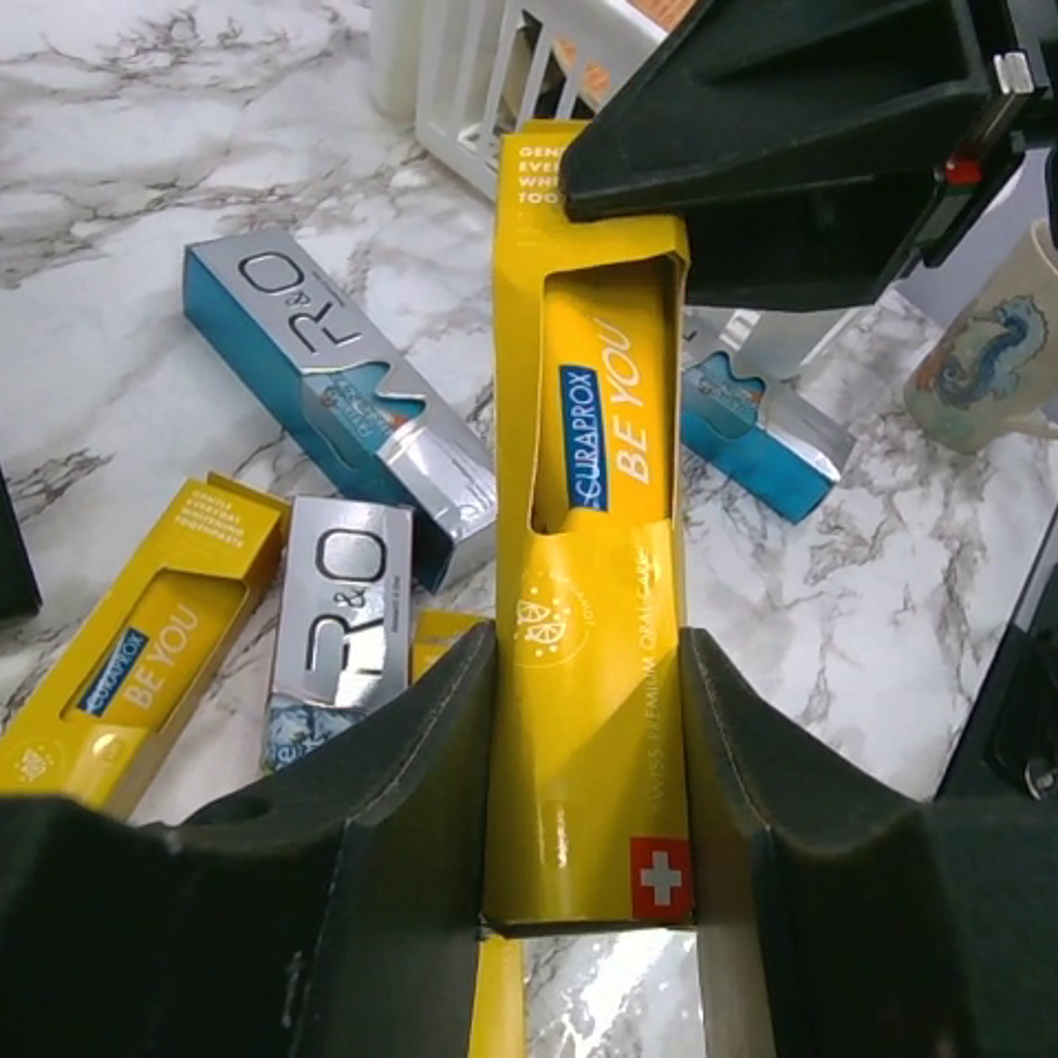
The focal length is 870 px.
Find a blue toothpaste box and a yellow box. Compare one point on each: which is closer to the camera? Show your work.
Blue toothpaste box: pixel (366, 417), depth ≈ 36.8 cm
Yellow box: pixel (106, 715), depth ≈ 27.4 cm
Comparison: 27.4 < 36.8
Closer: yellow box
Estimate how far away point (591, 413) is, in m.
0.158
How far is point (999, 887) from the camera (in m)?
0.031
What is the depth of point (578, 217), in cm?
17.3
